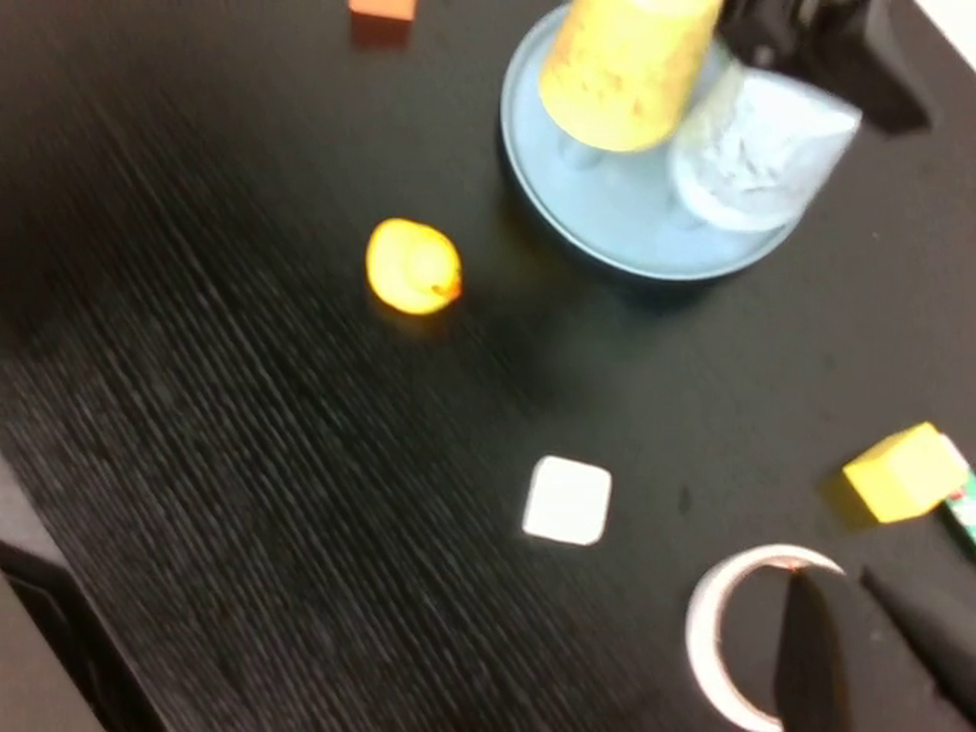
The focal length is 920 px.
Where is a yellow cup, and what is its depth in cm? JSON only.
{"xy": [626, 61], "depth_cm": 44.3}
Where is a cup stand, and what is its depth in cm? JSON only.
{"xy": [610, 214], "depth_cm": 55.3}
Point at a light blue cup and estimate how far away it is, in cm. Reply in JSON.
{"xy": [755, 145], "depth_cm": 44.4}
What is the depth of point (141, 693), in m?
0.45
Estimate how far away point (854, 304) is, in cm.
56.5
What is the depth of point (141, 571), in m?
0.45
